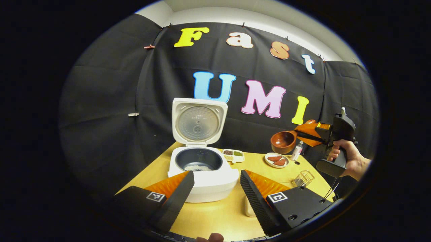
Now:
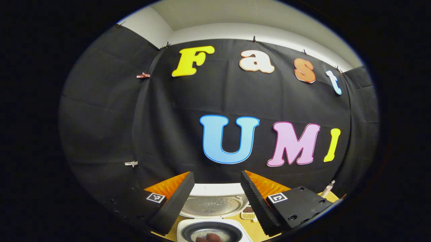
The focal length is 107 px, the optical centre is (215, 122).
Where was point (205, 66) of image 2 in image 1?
[200, 41]
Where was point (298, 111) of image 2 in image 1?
[267, 76]
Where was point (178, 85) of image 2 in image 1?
[178, 52]
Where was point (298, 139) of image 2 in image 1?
[266, 94]
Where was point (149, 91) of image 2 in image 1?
[153, 57]
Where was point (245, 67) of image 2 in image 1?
[230, 43]
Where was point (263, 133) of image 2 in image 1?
[239, 87]
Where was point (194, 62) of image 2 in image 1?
[192, 37]
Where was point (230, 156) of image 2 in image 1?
[213, 100]
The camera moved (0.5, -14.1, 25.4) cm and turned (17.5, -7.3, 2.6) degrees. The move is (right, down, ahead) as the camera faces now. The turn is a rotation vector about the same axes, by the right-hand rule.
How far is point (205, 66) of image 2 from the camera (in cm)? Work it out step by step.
Match in image 1: (200, 41)
Lens distortion: too large to triangulate
Estimated depth ≈ 61.6 cm
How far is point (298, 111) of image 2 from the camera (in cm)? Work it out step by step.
Match in image 1: (267, 76)
Lens distortion: too large to triangulate
Estimated depth ≈ 48.9 cm
